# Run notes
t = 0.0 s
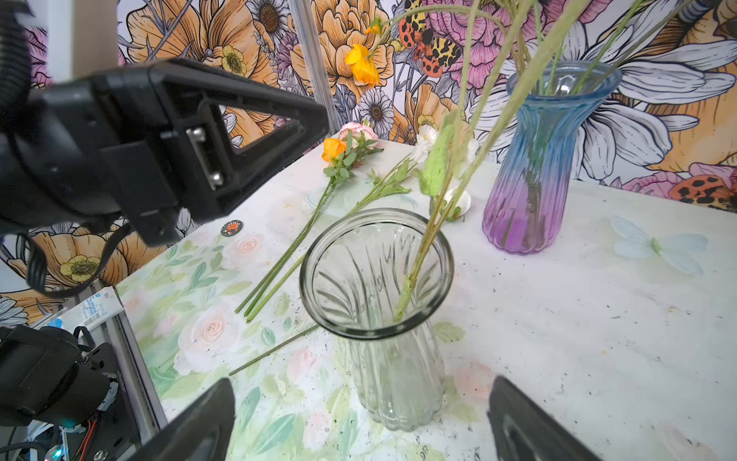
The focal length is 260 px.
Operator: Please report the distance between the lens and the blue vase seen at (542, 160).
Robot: 31.0 cm.
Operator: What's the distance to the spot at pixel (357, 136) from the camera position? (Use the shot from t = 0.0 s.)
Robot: 67.6 cm.
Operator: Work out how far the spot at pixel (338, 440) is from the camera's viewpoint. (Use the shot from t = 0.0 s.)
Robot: 29.0 cm.
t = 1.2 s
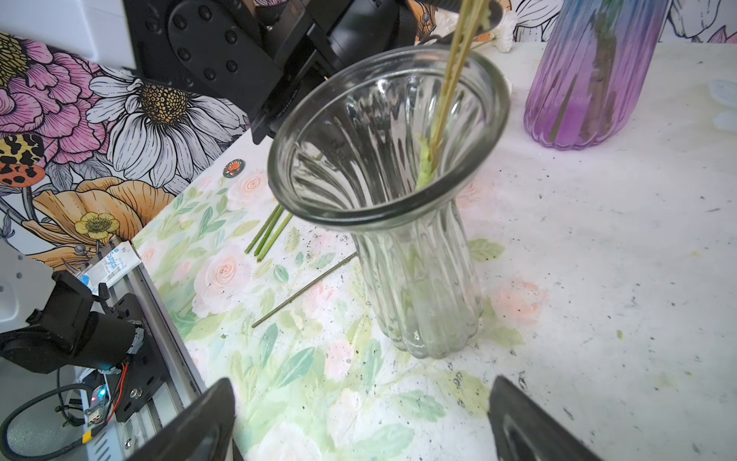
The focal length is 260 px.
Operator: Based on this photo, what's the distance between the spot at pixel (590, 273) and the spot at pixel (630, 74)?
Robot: 18.4 cm.
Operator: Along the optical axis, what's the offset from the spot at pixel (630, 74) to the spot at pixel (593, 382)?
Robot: -4.3 cm.
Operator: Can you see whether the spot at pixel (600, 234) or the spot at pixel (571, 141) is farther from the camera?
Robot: The spot at pixel (571, 141).
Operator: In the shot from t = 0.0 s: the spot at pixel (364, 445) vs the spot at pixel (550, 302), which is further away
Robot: The spot at pixel (550, 302).
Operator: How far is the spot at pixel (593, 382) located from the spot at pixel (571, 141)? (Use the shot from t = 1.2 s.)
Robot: 24.6 cm.
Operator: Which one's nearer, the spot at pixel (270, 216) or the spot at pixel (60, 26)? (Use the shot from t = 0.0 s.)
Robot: The spot at pixel (60, 26).
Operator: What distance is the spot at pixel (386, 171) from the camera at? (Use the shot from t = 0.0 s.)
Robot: 63.7 cm.
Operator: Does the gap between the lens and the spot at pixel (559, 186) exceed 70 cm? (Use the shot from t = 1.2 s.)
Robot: No.
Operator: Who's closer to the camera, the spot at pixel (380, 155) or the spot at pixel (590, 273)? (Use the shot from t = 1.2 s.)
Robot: The spot at pixel (380, 155).
